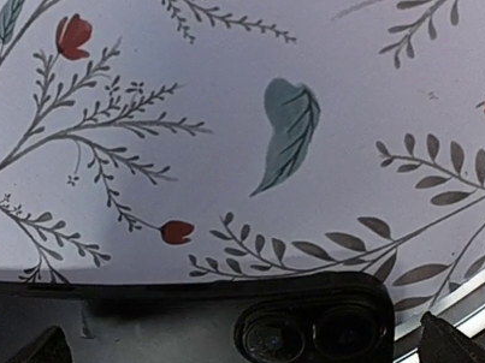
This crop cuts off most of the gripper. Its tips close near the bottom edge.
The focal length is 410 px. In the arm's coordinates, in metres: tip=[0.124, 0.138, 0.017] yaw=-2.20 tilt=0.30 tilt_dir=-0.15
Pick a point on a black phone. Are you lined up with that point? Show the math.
Black phone: pixel (279, 355)
Going straight down, the gripper lands at: (248, 338)
Offset right in the picture ≈ 0.008 m
Offset up in the picture ≈ -0.006 m
Picture right, in the arm's axes = (cos(yaw), sin(yaw)) = (cos(-2.20), sin(-2.20)) = (-0.589, -0.808)
Picture up, in the arm's axes = (-sin(yaw), cos(yaw)) = (0.808, -0.589)
Move = offset right × picture right + offset up × picture up = 0.008 × (-0.589, -0.808) + (-0.006) × (0.808, -0.589) = (-0.010, -0.003) m
Target = tip + move = (0.124, 0.138) + (-0.010, -0.003) = (0.114, 0.135) m
Length of the move = √((-0.010)² + (-0.003)²) = 0.010 m
Lined up (within 0.02 m)? 0.010 < 0.02, so yes
